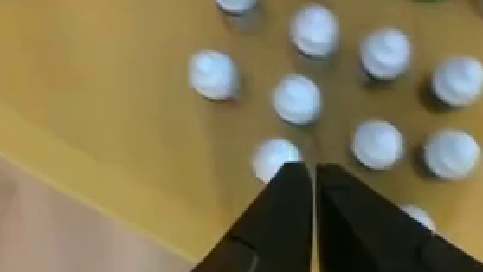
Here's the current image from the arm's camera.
Is this statement true or false: the small white-capped bottle near 213,73 is not to the left of the white cap near 379,142?

false

If columns are counted from the image's right edge, is the white cap near 379,142's column number minus the small white-capped bottle near 213,73's positive or negative?

negative

